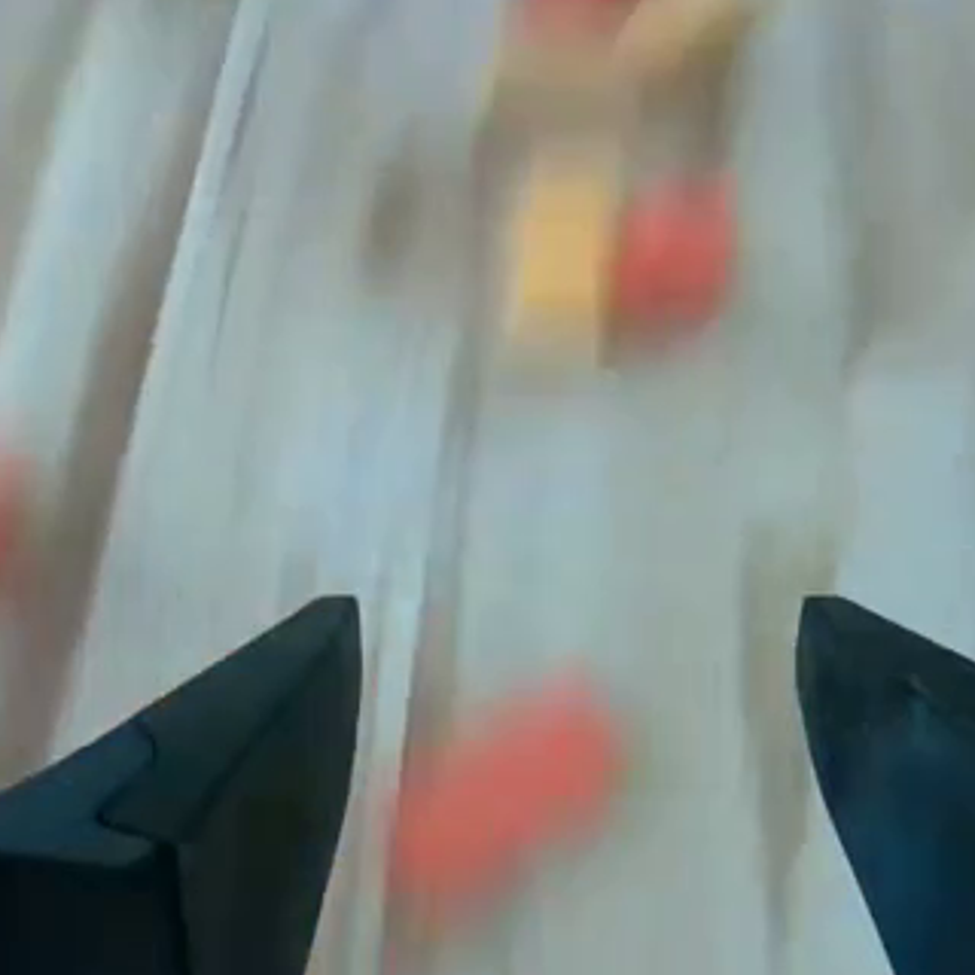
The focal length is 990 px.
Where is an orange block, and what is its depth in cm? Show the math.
Location: (510, 790)
Endpoints: (393, 870), (611, 725)
Size in the image = √((611 - 393)² + (870 - 725)²) = 262 px
Physical size ≈ 7.2 cm
Distance from the camera = focal length × physical size / size in the image = 990 × 7.2 / 262 = 27.2 cm
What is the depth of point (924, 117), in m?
0.390
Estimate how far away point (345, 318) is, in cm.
31.4
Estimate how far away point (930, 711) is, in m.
0.080
